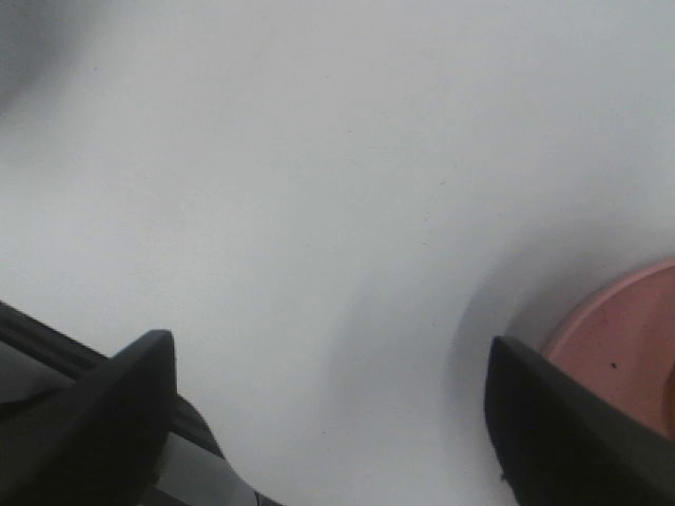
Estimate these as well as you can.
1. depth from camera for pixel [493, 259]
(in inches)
10.9
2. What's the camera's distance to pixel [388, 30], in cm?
28.6
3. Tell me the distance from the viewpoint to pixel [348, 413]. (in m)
0.267
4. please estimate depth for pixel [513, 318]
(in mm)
273
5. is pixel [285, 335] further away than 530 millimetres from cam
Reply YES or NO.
NO
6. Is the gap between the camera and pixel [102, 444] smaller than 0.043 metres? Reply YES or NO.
NO
